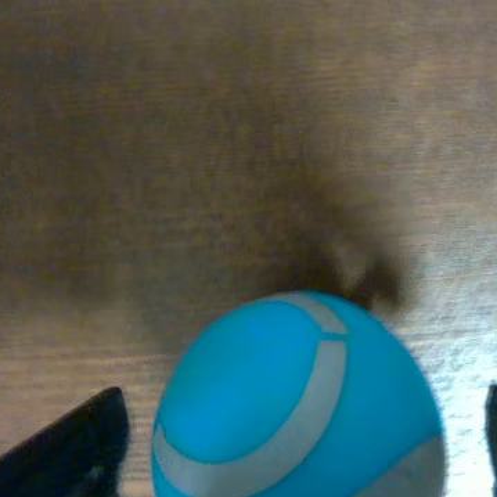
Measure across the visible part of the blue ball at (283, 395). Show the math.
True size ≈ 4.7 cm
Opposite edges: (164, 395), (431, 395)
Size in the image = 431 - 164 = 267 px
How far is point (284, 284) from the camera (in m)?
0.121
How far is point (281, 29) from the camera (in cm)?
11.0
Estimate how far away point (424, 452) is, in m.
0.073
